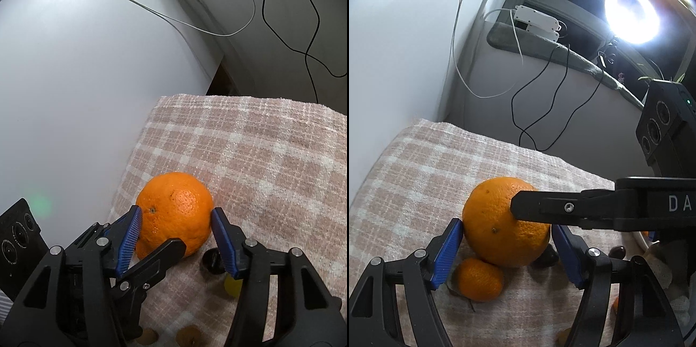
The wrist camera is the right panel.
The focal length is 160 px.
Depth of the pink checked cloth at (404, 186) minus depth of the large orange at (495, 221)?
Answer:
1.4 inches behind.
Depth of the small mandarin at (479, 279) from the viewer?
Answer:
I'd say 3.6 inches.
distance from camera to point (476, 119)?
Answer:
It's 19.6 inches away.
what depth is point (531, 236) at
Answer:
Point (531, 236) sits about 4.0 inches away.
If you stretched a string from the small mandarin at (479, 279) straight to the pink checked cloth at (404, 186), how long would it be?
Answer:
About 4.7 inches apart.
